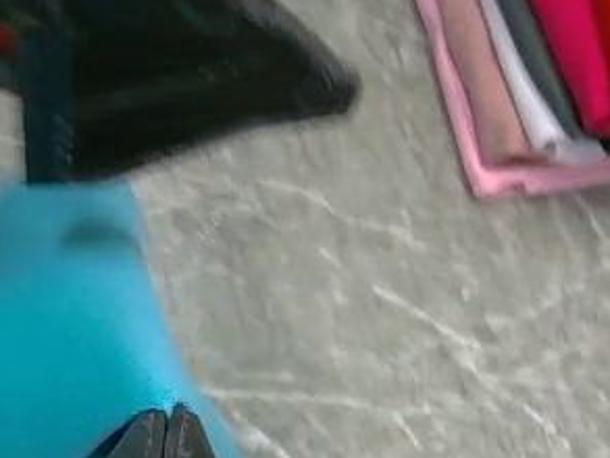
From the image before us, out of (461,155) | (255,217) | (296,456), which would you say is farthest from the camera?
(461,155)

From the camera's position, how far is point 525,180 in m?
0.60

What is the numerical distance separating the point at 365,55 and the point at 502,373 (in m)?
0.24

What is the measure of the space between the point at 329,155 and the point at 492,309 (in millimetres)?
153

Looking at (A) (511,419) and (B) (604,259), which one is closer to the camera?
(A) (511,419)

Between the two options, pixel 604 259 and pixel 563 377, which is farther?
pixel 604 259

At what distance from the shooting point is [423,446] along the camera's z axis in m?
0.53

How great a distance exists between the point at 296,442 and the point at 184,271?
0.13 meters

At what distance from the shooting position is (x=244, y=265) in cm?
53.3

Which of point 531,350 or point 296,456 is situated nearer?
point 296,456

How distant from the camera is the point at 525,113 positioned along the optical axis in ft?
1.86

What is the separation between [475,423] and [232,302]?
179 mm

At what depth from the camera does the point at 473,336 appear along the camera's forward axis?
56.7 cm

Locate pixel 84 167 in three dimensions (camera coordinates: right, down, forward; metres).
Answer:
(-0.052, -0.014, 0.189)

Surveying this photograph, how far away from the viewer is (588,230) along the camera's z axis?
624 mm

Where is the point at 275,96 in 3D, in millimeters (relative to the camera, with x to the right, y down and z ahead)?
(-8, -31, 203)

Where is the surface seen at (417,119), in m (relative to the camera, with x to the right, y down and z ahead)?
(0.078, -0.076, 0.611)

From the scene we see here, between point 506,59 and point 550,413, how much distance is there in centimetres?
23.7

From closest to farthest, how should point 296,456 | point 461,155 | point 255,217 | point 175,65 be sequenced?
point 175,65 → point 296,456 → point 255,217 → point 461,155

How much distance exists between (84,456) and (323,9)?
504 mm

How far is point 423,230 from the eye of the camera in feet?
1.91

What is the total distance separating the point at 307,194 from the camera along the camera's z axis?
565mm

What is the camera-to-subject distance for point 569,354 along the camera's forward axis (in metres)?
0.58
